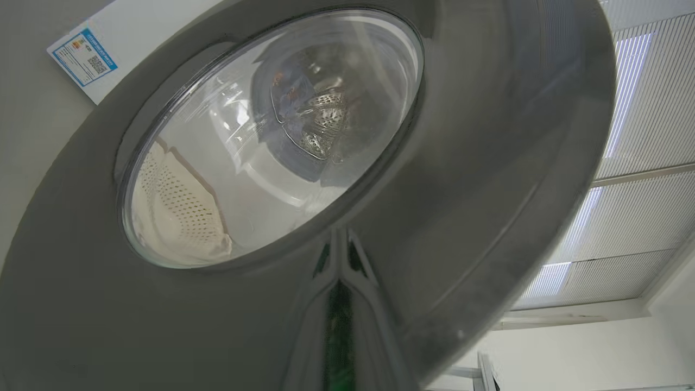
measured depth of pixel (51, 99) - 42.8 centimeters
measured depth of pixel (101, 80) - 45.7 centimeters
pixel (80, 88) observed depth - 47.1 centimeters
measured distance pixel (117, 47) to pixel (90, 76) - 10.2 centimeters
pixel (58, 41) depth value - 41.2 centimeters
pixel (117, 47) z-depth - 41.2 centimeters
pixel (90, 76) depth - 45.4 centimeters
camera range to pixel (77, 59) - 43.2 centimeters
